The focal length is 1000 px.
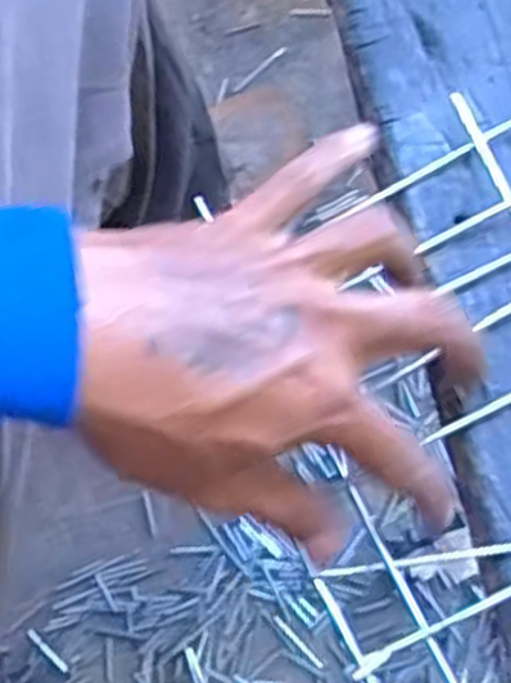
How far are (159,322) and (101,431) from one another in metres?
0.034

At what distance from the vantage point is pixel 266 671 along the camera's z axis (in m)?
0.752

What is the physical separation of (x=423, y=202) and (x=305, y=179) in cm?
8.7

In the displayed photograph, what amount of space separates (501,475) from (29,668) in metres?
0.476

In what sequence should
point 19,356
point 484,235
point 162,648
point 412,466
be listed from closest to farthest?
1. point 19,356
2. point 412,466
3. point 484,235
4. point 162,648

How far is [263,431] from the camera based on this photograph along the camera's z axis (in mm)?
299

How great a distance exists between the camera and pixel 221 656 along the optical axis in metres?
0.755

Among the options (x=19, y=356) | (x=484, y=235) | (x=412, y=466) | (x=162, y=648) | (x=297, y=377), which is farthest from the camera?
(x=162, y=648)

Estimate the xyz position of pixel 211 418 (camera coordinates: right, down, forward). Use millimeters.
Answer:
(-12, 21, 289)

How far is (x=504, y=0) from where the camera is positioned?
434 mm

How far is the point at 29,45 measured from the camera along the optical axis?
0.342 metres

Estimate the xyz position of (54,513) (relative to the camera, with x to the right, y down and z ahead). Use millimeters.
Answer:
(-150, 126, 768)

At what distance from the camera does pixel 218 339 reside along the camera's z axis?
288 millimetres

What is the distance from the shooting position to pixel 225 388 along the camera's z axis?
28.8 cm

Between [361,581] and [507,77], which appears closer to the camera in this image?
[507,77]

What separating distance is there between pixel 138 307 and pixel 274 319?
45mm

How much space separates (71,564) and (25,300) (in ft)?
1.764

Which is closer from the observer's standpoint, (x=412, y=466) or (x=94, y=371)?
(x=94, y=371)

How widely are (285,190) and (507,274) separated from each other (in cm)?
11.2

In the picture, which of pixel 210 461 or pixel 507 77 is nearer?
pixel 210 461

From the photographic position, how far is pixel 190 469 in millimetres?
308

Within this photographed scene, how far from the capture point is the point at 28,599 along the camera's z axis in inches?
29.81

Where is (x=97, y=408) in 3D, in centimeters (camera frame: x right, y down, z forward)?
(-4.3, 1.7, 27.4)
